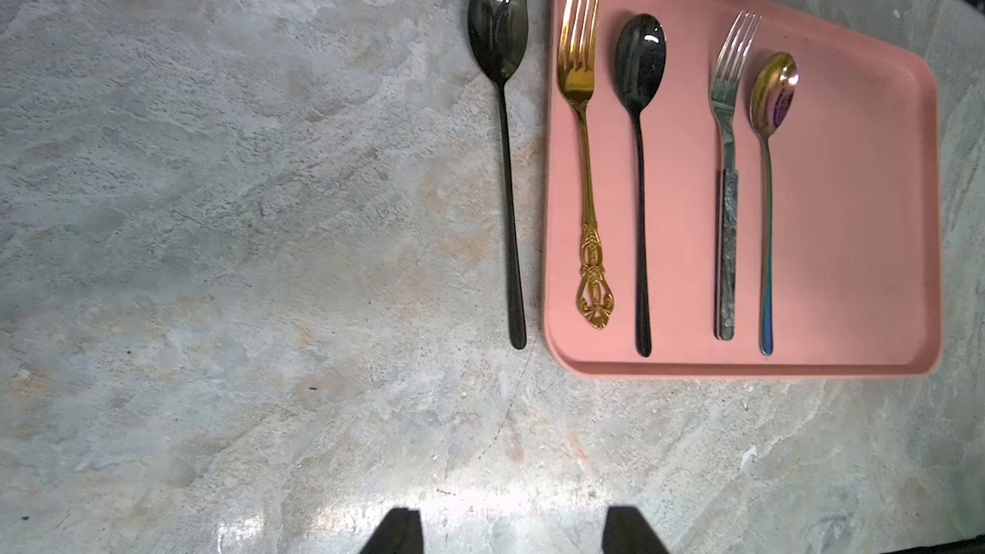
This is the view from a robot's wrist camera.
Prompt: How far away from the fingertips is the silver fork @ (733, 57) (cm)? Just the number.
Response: 36

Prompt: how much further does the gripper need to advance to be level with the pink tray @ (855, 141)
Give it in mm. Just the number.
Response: 319

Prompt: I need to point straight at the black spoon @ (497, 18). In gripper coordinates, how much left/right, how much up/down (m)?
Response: 0.01 to the left; 0.11 up

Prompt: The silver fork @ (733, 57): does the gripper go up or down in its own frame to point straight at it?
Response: up

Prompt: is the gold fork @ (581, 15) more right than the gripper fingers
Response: yes

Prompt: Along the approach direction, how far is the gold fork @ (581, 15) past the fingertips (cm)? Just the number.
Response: 27

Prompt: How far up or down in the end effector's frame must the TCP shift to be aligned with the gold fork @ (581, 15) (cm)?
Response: 11 up

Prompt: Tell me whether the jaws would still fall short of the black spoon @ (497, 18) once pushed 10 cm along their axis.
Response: yes

